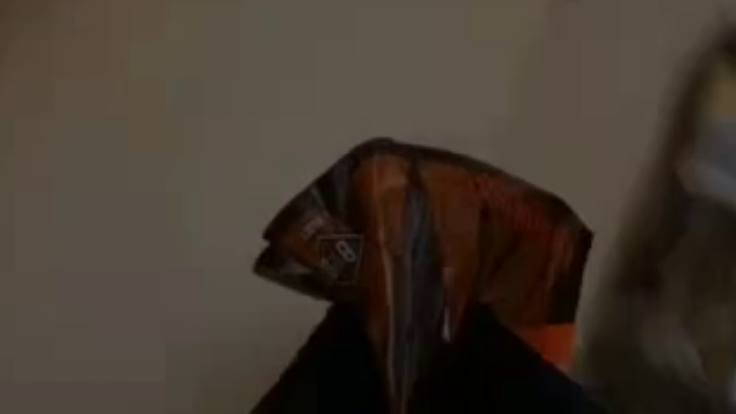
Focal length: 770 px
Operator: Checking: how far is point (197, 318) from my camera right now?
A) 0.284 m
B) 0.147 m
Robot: B
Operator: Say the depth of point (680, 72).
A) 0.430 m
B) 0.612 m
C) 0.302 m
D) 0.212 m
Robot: D
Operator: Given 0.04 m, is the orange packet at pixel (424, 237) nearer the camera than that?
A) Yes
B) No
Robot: B
